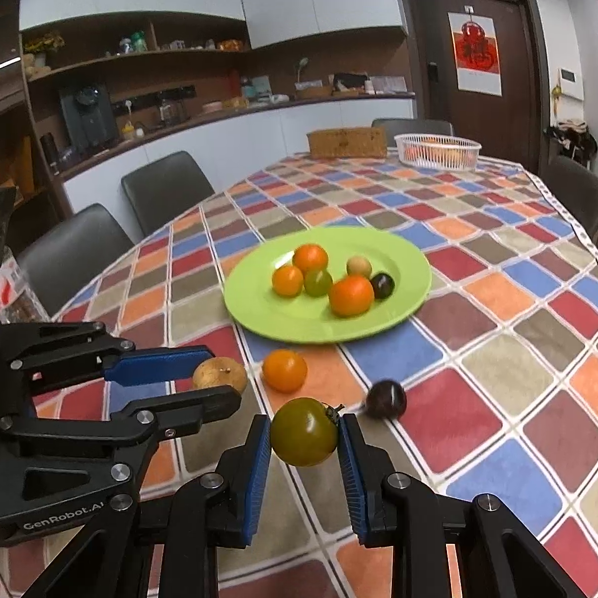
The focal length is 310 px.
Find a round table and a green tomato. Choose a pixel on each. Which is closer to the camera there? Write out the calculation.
Round table: at (548, 346), depth ≈ 21.8 cm
Green tomato: at (305, 431), depth ≈ 11.0 cm
Comparison: 11.0 < 21.8
Closer: green tomato
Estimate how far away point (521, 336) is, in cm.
23.4
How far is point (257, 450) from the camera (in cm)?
9.7
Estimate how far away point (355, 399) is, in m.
0.220
